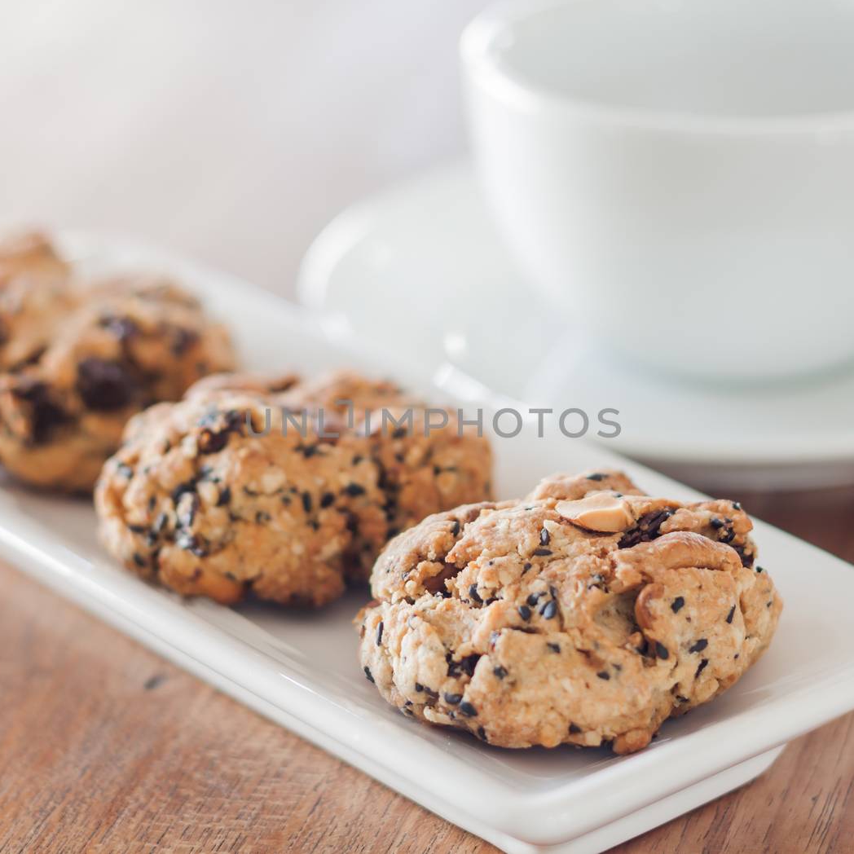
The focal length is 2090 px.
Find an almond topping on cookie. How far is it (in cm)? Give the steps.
Pixel: (597, 512)
Opposite edges: (557, 508), (632, 515)
Apparent size = √((632 − 557)² + (515 − 508)²) = 75 px
Real size ≈ 1.0 cm
Distance = focal length × real size / apparent size = 2090 × 1.0 / 75 = 27.9 cm
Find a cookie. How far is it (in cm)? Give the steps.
Pixel: (566, 612)
Opposite edges: (363, 636), (773, 588)
Apparent size = √((773 − 363)² + (636 − 588)²) = 413 px
Real size ≈ 5.5 cm
Distance = focal length × real size / apparent size = 2090 × 5.5 / 413 = 27.8 cm
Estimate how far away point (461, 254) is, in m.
0.44
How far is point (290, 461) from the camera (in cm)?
31.2
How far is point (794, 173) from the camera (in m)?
0.36
